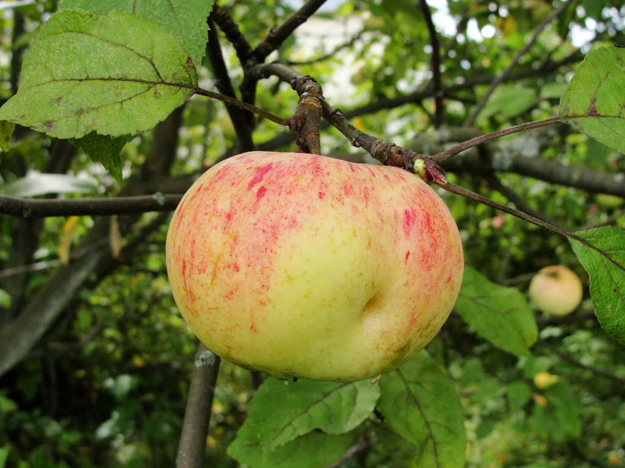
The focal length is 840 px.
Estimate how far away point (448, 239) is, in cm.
22.2
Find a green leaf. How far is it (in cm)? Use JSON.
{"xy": [306, 410], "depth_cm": 27.9}
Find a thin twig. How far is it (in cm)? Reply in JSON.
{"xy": [492, 136], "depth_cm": 22.1}
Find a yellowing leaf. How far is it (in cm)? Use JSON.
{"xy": [67, 239], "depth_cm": 44.1}
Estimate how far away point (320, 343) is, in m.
0.214
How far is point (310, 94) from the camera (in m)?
0.236
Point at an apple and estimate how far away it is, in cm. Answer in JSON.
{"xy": [314, 264], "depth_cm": 20.6}
